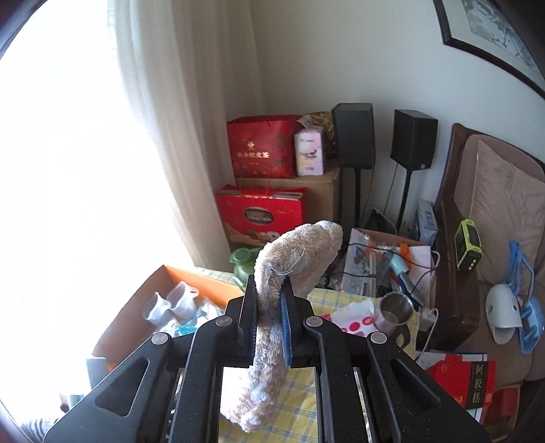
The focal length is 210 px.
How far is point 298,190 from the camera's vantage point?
69.4 centimetres

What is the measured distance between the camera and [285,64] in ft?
2.345

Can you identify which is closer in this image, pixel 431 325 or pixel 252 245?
pixel 431 325

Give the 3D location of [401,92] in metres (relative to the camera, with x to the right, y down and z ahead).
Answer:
(0.561, -0.559, 0.612)

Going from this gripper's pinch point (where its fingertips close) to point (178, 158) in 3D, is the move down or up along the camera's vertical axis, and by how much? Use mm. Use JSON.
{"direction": "up", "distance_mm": 215}

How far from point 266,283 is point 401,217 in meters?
0.999

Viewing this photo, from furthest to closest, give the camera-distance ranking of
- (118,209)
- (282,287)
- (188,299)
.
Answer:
(118,209) > (188,299) > (282,287)

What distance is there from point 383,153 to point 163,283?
970mm

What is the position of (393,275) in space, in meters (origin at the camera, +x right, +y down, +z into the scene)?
(0.429, 0.168, 0.603)

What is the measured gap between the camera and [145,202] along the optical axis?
0.504 metres

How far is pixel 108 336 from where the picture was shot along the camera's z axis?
1.015 feet

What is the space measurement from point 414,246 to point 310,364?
80.5 centimetres

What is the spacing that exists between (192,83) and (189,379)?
27.14 inches

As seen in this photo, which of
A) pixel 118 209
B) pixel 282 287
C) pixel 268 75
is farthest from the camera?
pixel 268 75

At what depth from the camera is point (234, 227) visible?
2.726 feet

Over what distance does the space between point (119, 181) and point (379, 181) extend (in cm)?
102.4

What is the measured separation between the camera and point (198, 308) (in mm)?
436

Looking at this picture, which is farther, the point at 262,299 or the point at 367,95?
the point at 367,95

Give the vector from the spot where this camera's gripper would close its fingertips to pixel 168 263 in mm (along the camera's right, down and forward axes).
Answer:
(-232, 51, 316)

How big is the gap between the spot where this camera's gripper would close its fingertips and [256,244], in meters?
0.721

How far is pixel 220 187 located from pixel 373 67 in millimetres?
824

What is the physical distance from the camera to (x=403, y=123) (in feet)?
1.948

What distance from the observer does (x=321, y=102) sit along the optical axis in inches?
30.74

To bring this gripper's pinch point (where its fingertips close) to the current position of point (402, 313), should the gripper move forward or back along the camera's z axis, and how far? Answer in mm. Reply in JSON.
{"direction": "forward", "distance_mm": 170}

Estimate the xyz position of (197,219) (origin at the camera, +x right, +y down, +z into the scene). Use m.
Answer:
(-0.208, -0.019, 0.598)

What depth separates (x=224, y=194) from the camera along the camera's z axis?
2.455 ft

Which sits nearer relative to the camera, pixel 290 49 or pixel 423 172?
pixel 290 49
